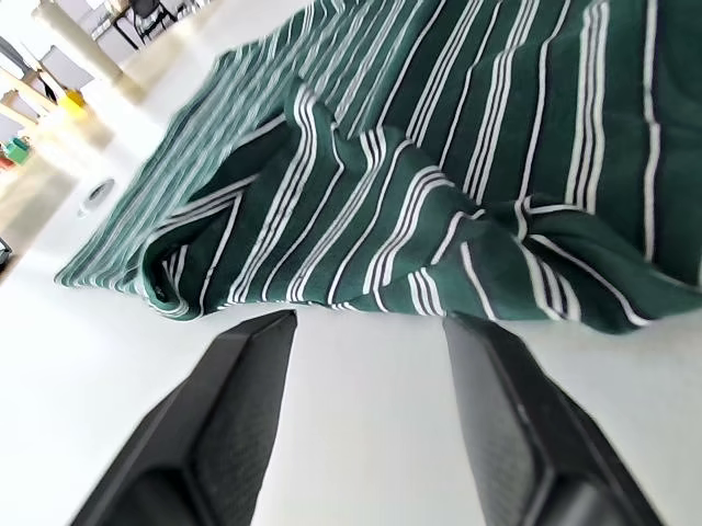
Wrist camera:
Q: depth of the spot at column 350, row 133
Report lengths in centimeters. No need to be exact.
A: 22 cm
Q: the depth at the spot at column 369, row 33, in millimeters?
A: 285 mm
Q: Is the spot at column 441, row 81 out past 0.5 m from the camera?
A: Nope
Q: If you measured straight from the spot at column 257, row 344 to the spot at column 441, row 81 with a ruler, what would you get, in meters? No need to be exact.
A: 0.21 m
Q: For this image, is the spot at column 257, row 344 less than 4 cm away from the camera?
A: Nope
